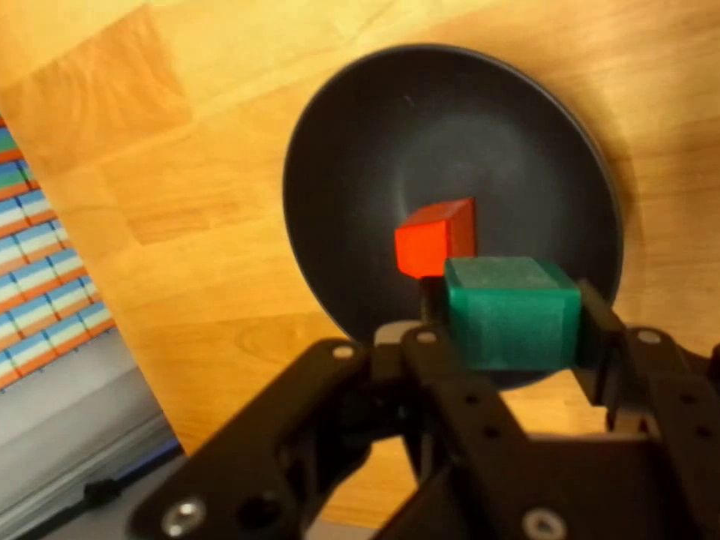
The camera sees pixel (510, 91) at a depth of 9.5 inches.
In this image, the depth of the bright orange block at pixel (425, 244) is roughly 11.0 inches.
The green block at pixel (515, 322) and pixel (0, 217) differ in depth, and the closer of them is the green block at pixel (515, 322).
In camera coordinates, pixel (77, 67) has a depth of 16.9 inches.
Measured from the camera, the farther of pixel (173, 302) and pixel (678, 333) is pixel (173, 302).
